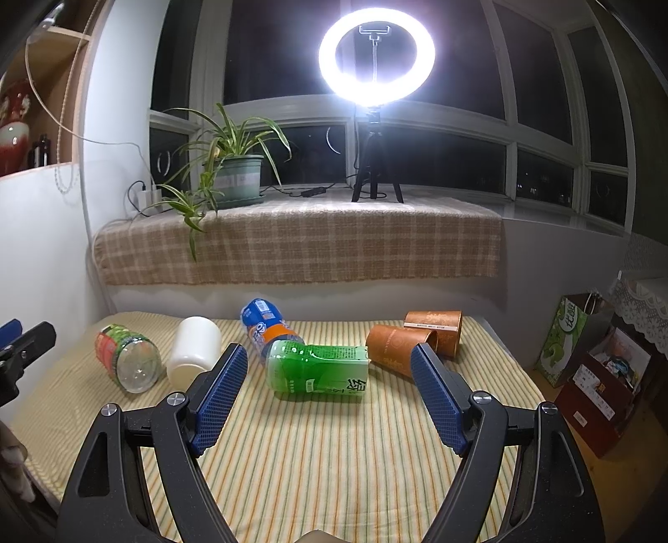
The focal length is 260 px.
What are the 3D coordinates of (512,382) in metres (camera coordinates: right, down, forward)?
(0.261, 0.149, 0.275)

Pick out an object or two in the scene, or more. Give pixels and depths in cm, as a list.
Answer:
- green bottle (320, 368): 27.6 cm

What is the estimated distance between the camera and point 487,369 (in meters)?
0.310

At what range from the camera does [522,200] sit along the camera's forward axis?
43.38 inches

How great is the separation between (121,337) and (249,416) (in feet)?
0.675

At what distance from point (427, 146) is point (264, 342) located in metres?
1.191

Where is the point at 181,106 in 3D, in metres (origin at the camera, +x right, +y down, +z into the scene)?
(-0.688, -0.795, 0.849)

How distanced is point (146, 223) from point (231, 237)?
240 millimetres

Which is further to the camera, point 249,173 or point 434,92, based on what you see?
point 434,92

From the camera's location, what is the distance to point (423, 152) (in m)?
1.087

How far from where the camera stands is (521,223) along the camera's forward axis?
0.421 metres

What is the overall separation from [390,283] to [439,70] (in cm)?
124.6

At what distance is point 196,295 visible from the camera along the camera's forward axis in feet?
1.604

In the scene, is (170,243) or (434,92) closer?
(170,243)

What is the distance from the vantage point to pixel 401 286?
0.478 metres

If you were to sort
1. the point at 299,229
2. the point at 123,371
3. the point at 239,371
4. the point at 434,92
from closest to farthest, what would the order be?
the point at 239,371, the point at 123,371, the point at 299,229, the point at 434,92

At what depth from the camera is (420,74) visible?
36.9 cm

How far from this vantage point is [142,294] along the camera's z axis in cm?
48.9
